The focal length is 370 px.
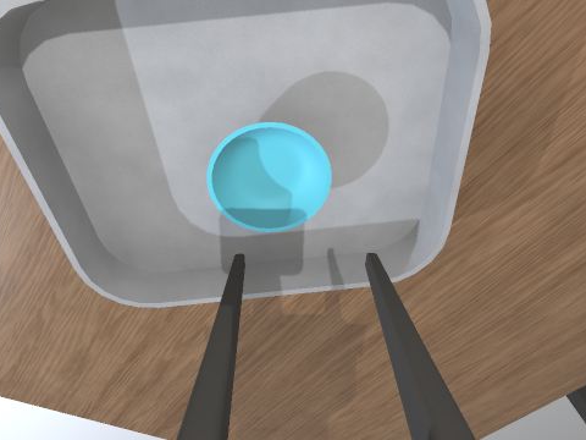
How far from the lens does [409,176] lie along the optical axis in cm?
25.6

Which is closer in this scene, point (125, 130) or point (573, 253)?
point (125, 130)

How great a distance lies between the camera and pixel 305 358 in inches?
14.57

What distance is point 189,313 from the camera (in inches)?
12.61

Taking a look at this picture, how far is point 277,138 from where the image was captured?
227 mm

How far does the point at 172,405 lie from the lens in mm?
400

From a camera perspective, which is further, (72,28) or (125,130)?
(125,130)

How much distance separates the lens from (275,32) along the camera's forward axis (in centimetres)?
19.8

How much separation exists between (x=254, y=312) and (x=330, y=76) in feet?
0.671

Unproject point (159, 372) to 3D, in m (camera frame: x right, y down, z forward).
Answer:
(-0.132, 0.149, 0.365)

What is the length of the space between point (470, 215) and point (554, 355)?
233 mm

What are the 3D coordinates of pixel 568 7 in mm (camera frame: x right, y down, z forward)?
(149, -115, 206)

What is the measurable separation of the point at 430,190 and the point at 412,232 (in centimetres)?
3.8

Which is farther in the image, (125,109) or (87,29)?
(125,109)

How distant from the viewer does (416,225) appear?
27.8cm

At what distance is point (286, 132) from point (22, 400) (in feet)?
1.283

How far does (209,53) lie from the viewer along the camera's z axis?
0.659 ft
